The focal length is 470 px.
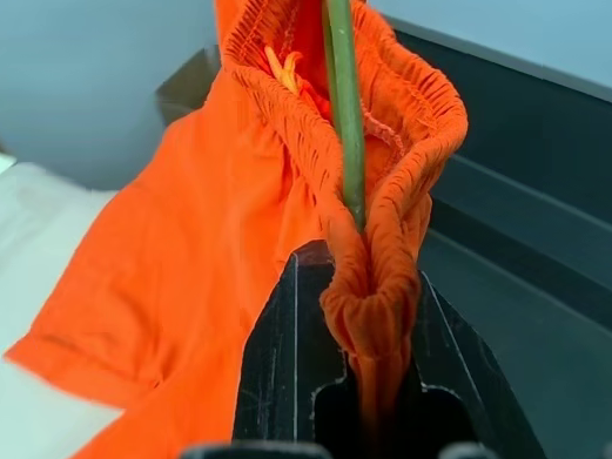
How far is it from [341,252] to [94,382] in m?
0.242

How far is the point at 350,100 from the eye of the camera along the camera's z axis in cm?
9.0

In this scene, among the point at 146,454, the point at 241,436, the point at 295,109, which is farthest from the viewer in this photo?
the point at 146,454

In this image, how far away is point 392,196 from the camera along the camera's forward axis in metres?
0.075

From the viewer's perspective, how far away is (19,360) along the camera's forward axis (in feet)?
0.998

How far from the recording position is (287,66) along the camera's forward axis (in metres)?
0.123

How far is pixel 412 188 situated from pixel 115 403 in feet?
0.780

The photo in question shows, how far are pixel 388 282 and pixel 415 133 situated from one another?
4.4 cm

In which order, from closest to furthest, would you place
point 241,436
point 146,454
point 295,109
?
point 241,436
point 295,109
point 146,454

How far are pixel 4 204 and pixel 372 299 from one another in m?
0.468

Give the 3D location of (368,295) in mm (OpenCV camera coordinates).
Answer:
(9, 10, 68)

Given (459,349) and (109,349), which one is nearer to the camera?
(459,349)

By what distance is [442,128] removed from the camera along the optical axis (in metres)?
0.093

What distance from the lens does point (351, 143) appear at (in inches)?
3.36

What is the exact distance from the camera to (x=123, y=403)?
252mm

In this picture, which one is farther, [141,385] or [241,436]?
[141,385]

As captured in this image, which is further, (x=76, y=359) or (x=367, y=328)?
(x=76, y=359)

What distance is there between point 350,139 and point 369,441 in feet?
0.167

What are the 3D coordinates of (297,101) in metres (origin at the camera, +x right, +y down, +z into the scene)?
(-0.002, -0.027, 0.099)

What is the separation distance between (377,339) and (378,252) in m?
0.014

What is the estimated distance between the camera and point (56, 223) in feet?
1.335

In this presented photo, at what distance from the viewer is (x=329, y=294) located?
6.7 cm

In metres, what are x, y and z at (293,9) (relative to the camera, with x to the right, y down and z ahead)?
(-0.003, -0.059, 0.123)
